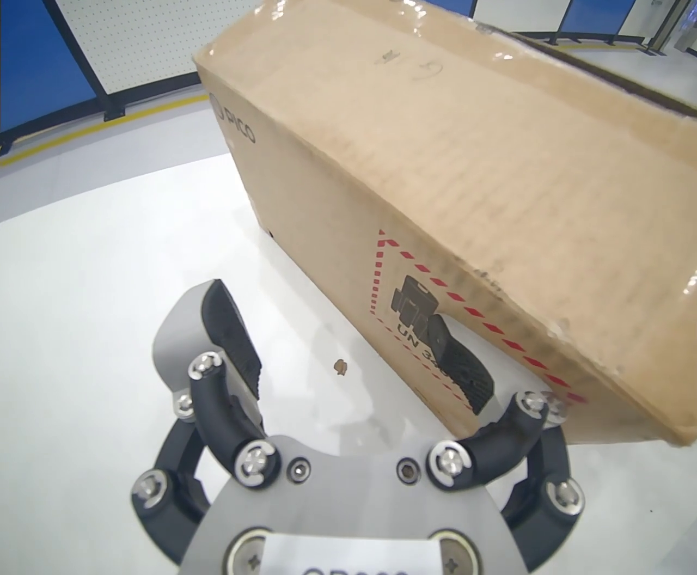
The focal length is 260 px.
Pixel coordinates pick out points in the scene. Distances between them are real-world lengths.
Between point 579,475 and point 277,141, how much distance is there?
0.316 meters

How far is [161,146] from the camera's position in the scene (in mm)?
1411

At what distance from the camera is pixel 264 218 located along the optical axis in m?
0.256

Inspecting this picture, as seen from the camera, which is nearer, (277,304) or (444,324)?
(444,324)

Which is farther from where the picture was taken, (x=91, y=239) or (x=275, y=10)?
(x=91, y=239)

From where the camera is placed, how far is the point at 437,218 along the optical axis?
95mm

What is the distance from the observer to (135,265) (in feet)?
0.909

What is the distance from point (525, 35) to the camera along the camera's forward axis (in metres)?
2.440

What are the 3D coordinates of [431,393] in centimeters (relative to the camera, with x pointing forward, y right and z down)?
(18.9, 5.6, 7.8)

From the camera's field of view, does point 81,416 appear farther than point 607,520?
Yes

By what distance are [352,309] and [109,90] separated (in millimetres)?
2375

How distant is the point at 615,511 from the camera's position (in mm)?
173

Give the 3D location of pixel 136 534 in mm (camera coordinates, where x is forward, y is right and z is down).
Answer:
(164, -154, 174)

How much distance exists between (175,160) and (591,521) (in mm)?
1861

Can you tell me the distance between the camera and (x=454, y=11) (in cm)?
203.4

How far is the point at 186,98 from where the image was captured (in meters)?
1.689

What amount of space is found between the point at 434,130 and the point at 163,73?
2.351 m
